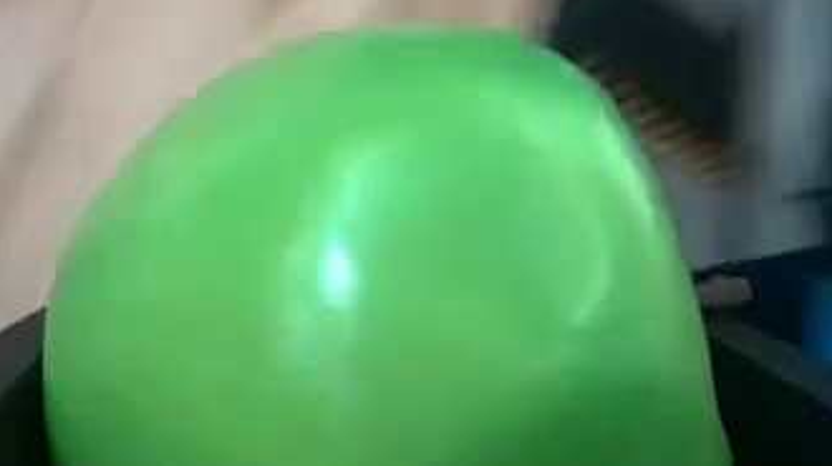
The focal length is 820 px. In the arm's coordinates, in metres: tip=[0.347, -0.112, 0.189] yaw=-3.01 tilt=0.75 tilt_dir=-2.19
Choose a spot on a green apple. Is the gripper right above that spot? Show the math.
Green apple: at (381, 328)
Where the gripper would land: (398, 337)
Error right in the image ≈ -0.023 m
Error up in the image ≈ 0.001 m
Image right, in the arm's axes = (cos(yaw), sin(yaw)) = (cos(-3.01), sin(-3.01)) = (-0.991, -0.131)
Image up, in the arm's axes = (-sin(yaw), cos(yaw)) = (0.131, -0.991)
Move = error right × image right + error up × image up = -0.023 × (-0.991, -0.131) + 0.001 × (0.131, -0.991) = (0.023, 0.002) m
Target = tip + move = (0.347, -0.112) + (0.023, 0.002) = (0.370, -0.110) m
Length of the move = √(0.023² + 0.002²) = 0.023 m
Lined up (within 0.02 m)? 0.023 ≥ 0.02, so no
